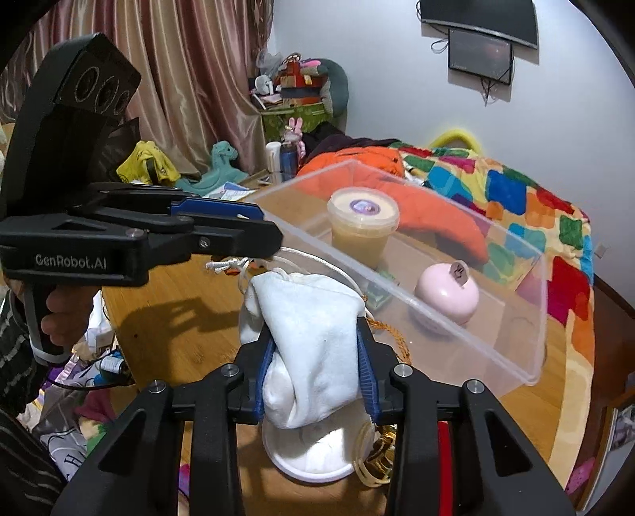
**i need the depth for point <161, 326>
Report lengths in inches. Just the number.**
7.8

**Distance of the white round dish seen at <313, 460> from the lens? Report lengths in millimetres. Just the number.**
102

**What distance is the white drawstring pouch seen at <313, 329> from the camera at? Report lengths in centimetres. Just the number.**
9.3

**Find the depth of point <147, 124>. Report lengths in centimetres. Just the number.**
115.7

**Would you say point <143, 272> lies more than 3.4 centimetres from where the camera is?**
Yes

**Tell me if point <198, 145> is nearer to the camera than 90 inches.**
Yes

